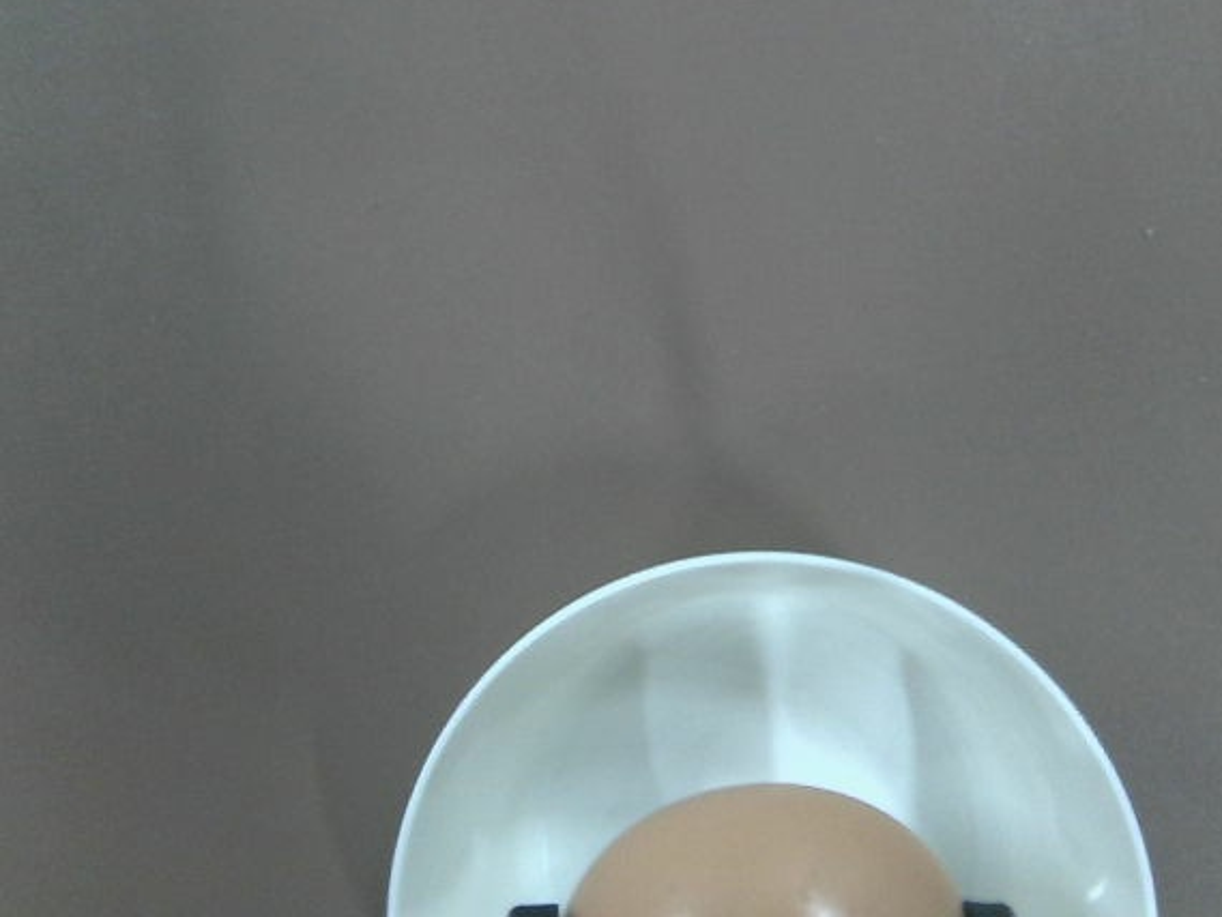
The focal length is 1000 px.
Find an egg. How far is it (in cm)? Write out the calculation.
Location: (752, 851)
Opposite edges: (606, 850), (928, 850)
Apparent size = 928 - 606 = 322 px
Physical size ≈ 5.0 cm
Depth = focal length · physical size / apparent size = 1000 · 5.0 / 322 = 15.5 cm
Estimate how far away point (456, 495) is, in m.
0.210
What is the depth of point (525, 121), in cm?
21.4
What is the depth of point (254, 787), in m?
0.208
